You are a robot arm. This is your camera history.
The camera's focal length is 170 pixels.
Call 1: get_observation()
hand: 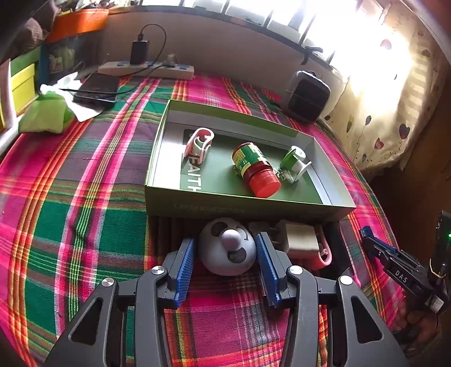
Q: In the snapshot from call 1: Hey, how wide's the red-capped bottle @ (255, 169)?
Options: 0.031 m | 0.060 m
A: 0.031 m
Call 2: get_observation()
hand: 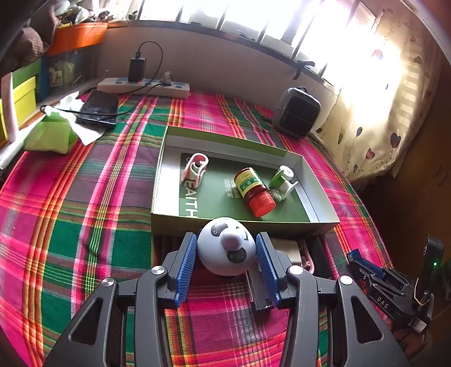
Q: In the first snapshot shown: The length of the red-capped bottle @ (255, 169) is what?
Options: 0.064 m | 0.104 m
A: 0.064 m
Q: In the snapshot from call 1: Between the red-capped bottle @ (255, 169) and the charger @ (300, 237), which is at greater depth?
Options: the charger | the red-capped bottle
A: the red-capped bottle
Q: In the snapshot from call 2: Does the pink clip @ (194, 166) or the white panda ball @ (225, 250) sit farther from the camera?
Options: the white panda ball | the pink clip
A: the pink clip
